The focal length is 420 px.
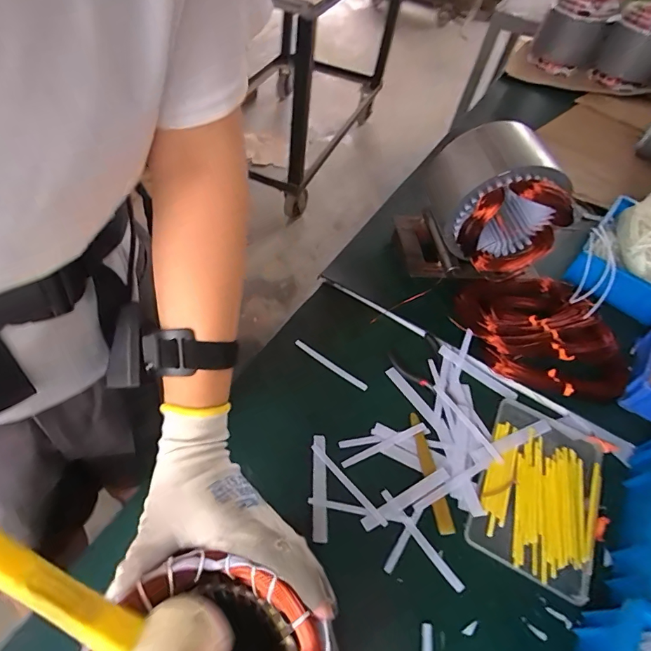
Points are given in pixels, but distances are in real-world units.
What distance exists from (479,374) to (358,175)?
1.784 meters

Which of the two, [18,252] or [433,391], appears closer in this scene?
[18,252]

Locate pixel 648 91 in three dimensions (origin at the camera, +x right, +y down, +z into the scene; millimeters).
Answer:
(800, -588, 1106)

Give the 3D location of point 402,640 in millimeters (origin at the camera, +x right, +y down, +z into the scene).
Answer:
(67, 284, 399)

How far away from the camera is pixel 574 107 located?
3.588ft

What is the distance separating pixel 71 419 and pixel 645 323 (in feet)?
2.480

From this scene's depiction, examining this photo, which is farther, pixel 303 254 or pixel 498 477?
pixel 303 254

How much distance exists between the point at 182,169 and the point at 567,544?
0.513m

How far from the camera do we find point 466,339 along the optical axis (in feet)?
1.884

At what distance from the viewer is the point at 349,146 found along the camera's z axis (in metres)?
2.268

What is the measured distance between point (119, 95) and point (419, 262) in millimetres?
490

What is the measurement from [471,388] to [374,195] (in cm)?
163.1

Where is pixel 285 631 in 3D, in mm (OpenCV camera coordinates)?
(-26, 191, 271)

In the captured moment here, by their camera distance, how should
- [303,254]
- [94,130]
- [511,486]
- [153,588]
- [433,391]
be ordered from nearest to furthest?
[94,130], [153,588], [511,486], [433,391], [303,254]

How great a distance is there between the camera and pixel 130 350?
329 mm

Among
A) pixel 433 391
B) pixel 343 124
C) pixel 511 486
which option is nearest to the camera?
pixel 511 486

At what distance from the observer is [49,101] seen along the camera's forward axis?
0.169 m

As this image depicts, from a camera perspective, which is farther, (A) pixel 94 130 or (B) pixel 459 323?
(B) pixel 459 323

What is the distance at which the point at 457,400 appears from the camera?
0.545 metres

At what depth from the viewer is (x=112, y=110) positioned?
0.656ft

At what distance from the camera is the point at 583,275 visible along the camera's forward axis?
2.060 feet

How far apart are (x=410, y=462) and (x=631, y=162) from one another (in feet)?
2.880

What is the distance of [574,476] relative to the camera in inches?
20.17
